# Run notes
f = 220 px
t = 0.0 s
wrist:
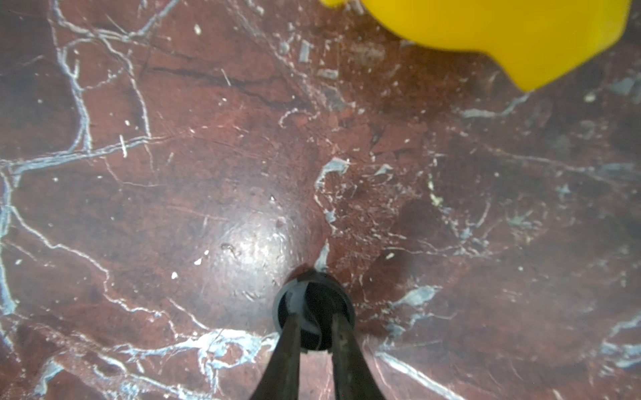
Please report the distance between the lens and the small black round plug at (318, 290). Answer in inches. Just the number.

3.9

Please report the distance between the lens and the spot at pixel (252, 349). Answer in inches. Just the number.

4.4

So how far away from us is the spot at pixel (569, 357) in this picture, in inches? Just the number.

3.8

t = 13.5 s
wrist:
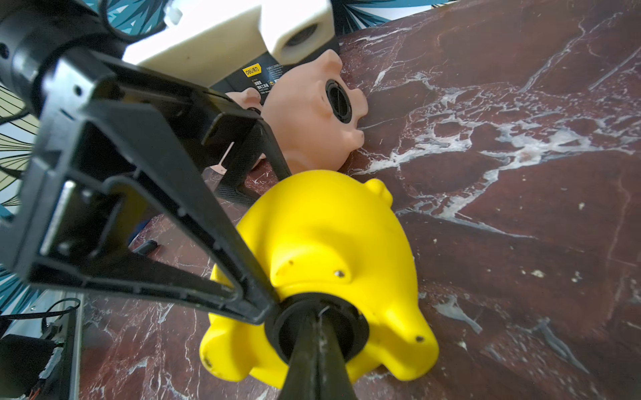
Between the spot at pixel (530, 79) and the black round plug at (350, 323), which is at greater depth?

spot at pixel (530, 79)

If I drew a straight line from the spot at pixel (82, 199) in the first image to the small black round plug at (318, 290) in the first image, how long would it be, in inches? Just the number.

4.8

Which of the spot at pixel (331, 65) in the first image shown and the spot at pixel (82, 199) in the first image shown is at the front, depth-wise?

spot at pixel (331, 65) in the first image shown

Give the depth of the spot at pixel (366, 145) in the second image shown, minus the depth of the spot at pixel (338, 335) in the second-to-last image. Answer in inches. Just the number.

7.4

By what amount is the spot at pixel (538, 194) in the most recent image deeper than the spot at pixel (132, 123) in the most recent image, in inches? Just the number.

3.6

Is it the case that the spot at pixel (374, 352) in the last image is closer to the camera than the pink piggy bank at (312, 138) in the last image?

Yes.

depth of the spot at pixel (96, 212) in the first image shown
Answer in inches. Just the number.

4.3

